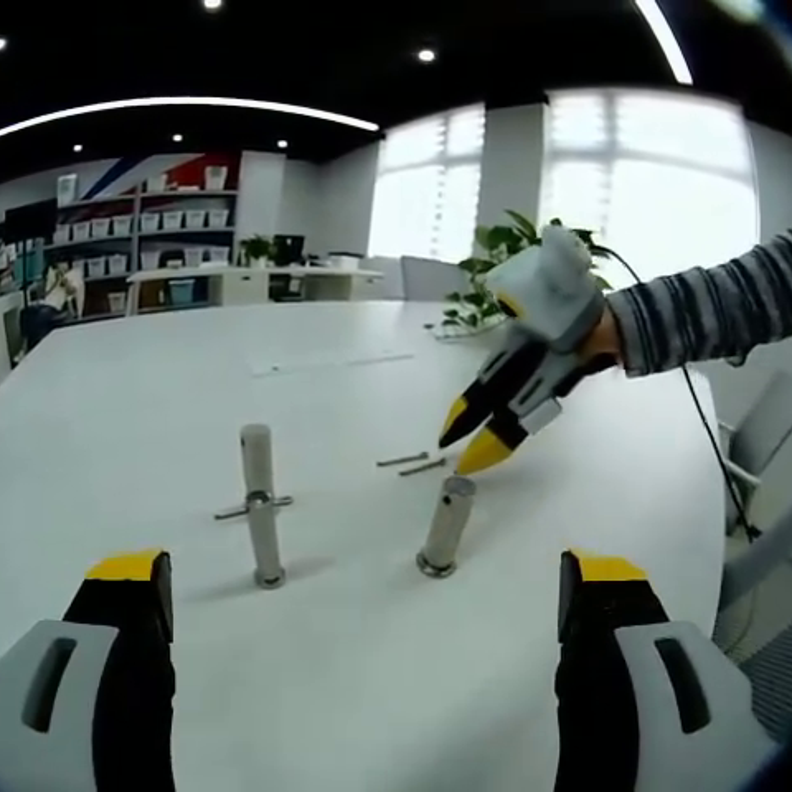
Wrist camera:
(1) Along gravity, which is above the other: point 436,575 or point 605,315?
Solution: point 605,315
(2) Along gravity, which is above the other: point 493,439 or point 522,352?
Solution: point 522,352
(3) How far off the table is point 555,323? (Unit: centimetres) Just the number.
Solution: 15.0
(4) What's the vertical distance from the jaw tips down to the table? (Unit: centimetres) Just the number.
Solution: 7.3
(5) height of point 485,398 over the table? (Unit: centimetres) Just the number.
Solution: 7.1
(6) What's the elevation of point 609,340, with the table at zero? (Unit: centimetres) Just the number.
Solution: 14.7
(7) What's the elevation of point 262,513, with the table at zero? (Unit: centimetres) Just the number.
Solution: 5.8
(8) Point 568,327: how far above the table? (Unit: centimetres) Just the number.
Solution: 14.9
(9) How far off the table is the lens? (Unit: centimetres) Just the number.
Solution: 17.3
